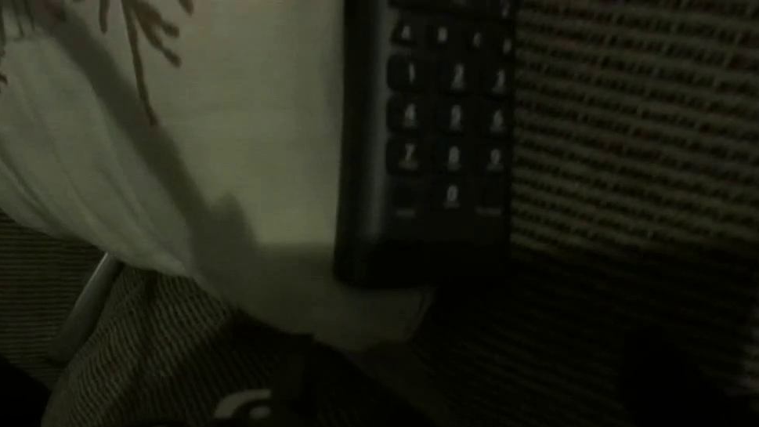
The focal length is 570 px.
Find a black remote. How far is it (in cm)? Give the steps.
Position in the image: (440, 142)
Edges: (341, 139), (512, 146)
Apparent span = sqrt((512 - 341)^2 + (146 - 139)^2) = 171 px
True span ≈ 5.0 cm
Depth = focal length * true span / apparent span = 570 * 5.0 / 171 = 16.7 cm
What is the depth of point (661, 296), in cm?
16.8
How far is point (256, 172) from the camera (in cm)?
16.4
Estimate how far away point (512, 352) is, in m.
0.200
